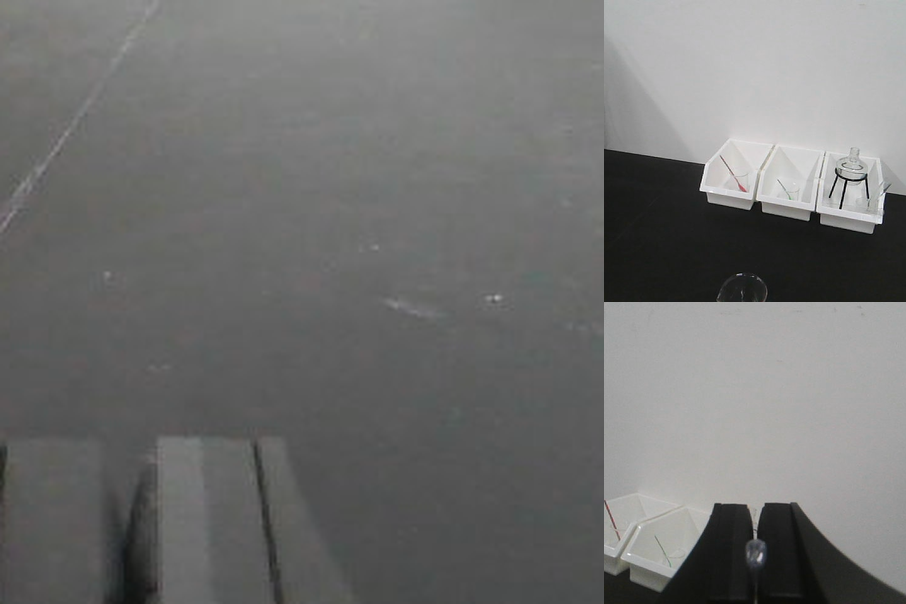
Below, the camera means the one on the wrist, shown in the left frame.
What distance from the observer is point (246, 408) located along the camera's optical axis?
339mm

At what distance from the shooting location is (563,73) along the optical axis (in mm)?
506

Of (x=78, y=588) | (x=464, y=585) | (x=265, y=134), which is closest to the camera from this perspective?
(x=78, y=588)

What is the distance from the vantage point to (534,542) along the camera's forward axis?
0.300 meters

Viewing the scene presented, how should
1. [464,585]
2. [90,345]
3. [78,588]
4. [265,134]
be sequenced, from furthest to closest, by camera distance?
[265,134], [90,345], [464,585], [78,588]

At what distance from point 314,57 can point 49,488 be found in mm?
445

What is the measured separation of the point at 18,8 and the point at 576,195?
1.015 feet

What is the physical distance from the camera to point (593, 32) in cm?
53.7

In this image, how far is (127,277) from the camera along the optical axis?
0.395 m

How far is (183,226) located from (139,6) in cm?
21.2

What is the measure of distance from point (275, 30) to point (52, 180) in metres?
0.157

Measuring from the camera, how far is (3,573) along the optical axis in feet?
0.303

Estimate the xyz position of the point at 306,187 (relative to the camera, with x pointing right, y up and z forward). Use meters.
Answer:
(0.002, 0.042, 0.439)

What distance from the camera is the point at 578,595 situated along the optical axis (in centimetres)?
28.7

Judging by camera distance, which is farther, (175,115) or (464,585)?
(175,115)

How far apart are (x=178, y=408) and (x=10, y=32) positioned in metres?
0.301

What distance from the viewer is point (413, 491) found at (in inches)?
12.34

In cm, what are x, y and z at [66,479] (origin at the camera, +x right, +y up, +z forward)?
(-2.1, -1.6, 10.4)

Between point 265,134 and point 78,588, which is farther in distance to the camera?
point 265,134

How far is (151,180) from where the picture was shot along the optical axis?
448 millimetres

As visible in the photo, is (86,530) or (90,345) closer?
(86,530)

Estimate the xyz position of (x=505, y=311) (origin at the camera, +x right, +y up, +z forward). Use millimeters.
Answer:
(61, -2, 375)
